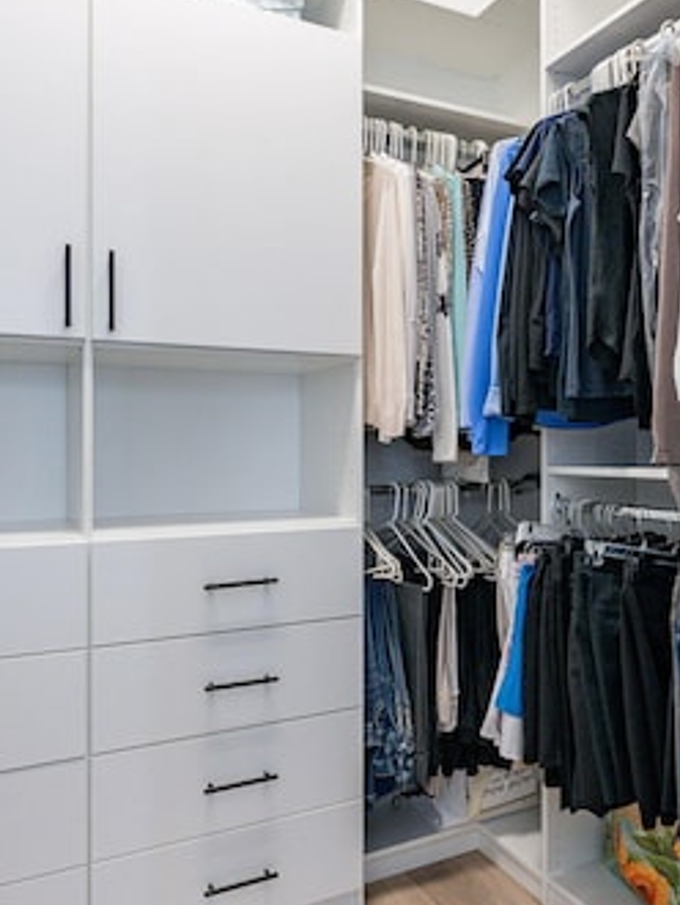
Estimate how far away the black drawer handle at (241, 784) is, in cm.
169.9
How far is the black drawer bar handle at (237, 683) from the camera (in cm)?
169.8
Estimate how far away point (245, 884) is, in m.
1.695
